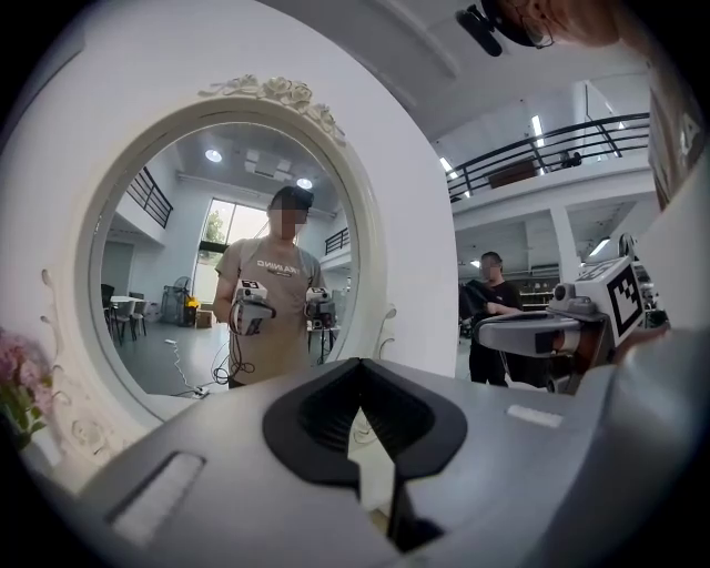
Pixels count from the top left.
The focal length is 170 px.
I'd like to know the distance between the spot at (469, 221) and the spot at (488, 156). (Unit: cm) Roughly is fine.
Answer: 136 centimeters
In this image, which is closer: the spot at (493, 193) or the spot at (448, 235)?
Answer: the spot at (448, 235)
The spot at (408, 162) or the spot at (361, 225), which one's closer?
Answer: the spot at (361, 225)
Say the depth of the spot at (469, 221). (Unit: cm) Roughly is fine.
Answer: 238 centimeters
